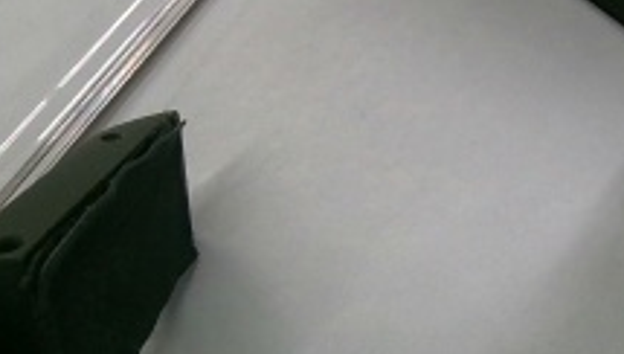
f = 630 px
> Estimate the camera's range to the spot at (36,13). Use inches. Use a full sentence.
The estimated depth of the spot at (36,13) from the camera is 5.4 inches.
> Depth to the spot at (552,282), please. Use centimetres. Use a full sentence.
Looking through the camera, the spot at (552,282) is about 10.0 centimetres away.
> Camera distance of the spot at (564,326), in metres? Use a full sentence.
The z-distance from the camera to the spot at (564,326) is 0.097 metres.
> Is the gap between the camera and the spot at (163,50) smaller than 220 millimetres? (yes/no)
Yes.
